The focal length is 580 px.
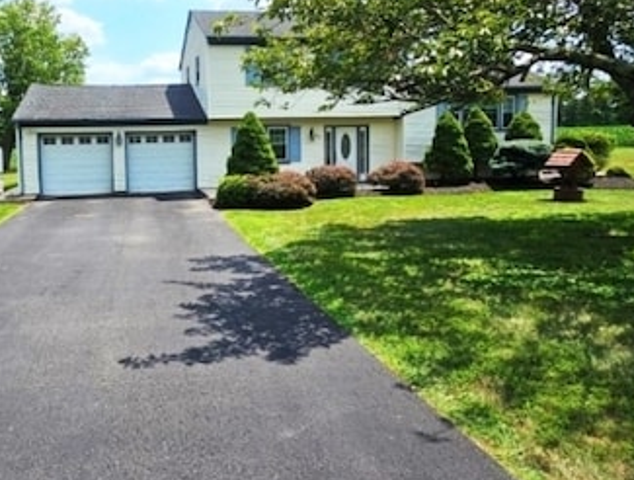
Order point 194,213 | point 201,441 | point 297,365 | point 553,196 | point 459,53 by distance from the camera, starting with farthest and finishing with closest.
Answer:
1. point 553,196
2. point 194,213
3. point 459,53
4. point 297,365
5. point 201,441

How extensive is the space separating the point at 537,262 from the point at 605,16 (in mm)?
3424

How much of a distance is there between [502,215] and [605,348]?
857 centimetres

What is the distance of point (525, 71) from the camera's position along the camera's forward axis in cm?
934

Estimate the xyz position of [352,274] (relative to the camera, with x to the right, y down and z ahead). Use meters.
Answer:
(0.41, 0.41, 8.18)

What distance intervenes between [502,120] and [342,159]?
21.4ft

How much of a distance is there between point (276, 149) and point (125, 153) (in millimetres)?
5287

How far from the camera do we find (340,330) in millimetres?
5932

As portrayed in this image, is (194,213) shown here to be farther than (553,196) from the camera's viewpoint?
No

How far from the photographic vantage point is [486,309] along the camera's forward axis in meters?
6.62

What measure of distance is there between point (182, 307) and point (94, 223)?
7.17m

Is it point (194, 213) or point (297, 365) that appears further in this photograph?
point (194, 213)

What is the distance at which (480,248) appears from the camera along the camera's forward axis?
32.8ft

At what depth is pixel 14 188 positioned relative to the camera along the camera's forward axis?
19.7 m

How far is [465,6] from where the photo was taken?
7.56 meters

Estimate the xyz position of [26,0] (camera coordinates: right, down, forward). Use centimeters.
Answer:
(-1971, -1622, 3495)

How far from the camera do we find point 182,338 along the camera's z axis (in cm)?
557

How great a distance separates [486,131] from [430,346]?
56.5 ft

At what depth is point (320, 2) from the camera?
28.1 feet

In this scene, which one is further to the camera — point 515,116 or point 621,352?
point 515,116

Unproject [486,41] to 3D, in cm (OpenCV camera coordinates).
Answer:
(189, -229, 676)

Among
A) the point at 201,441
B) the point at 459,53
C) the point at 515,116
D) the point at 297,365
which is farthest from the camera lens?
the point at 515,116

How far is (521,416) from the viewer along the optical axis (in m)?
4.23
